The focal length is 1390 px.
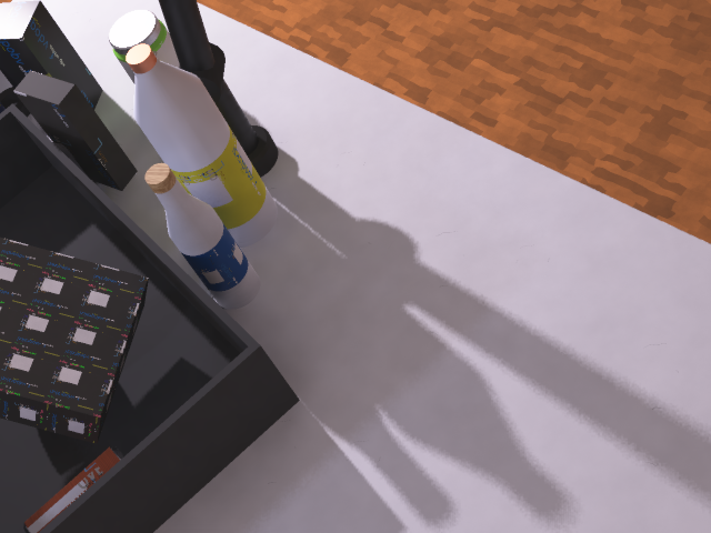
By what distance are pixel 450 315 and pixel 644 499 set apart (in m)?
0.32

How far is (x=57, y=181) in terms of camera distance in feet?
6.31

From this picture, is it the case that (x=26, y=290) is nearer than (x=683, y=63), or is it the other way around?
(x=26, y=290)

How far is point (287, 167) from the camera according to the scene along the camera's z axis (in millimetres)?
1800

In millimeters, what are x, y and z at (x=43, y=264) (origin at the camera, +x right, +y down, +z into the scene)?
(-362, -2, 1613)

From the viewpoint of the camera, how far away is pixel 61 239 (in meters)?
1.85

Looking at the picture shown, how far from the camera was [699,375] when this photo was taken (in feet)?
4.72

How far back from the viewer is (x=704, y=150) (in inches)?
103.19

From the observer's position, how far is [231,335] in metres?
1.57

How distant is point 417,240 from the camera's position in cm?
166.1

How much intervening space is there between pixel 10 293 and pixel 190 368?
9.01 inches

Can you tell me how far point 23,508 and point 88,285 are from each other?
0.887 ft

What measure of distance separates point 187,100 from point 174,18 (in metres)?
0.10

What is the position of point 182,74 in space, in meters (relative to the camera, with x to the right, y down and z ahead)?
(-0.195, -0.216, 1.571)

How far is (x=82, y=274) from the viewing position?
5.303 ft

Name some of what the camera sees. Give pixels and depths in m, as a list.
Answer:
- box (8, 331): 1.549 m
- bottle (204, 241): 1.589 m

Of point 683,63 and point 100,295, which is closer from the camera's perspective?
point 100,295
